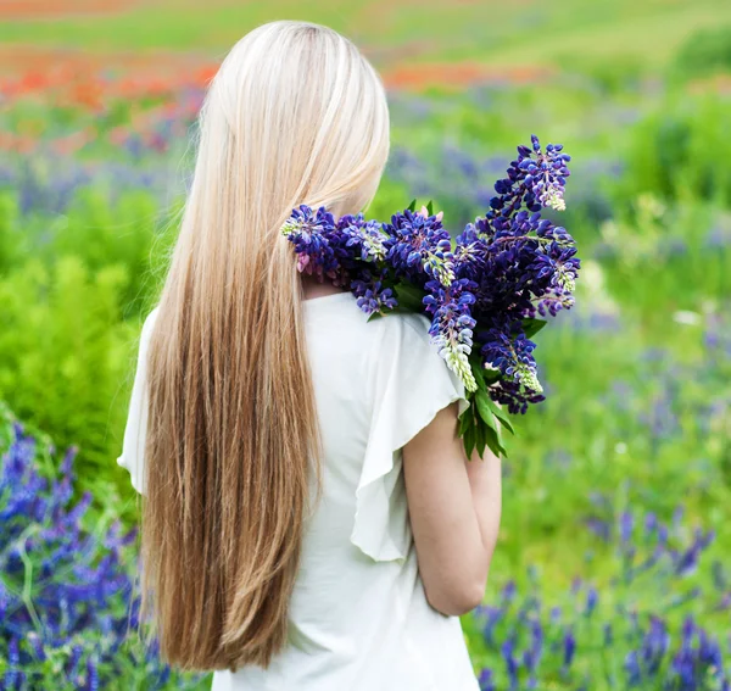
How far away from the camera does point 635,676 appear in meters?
2.60

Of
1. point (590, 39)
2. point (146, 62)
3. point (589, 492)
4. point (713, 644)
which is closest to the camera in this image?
point (713, 644)

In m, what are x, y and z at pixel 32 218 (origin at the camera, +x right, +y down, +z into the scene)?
(-1.79, -0.68, 5.22)

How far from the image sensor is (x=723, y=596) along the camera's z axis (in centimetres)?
317

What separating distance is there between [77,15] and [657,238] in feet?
35.6

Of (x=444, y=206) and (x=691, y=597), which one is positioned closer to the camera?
(x=691, y=597)

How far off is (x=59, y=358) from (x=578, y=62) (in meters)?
13.0

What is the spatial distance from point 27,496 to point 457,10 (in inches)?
674

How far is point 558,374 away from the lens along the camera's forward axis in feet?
15.0

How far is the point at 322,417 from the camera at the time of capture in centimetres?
153

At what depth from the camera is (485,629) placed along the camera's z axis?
2.77m

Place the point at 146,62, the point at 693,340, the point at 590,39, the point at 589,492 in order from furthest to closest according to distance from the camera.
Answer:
the point at 590,39 > the point at 146,62 > the point at 693,340 > the point at 589,492

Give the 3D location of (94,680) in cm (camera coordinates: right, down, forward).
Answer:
(-57, 71, 206)

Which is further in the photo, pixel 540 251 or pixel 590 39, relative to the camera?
pixel 590 39

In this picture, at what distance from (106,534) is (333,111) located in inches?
62.6

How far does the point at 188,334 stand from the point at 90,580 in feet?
3.41

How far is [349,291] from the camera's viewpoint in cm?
152

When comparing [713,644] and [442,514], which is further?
[713,644]

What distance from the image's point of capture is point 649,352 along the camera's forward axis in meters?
4.74

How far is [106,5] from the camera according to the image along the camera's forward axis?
48.7 ft

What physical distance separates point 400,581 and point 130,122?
331 inches

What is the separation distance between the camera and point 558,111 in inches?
465

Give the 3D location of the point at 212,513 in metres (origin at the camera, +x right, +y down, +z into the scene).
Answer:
(-0.26, 0.29, 1.67)
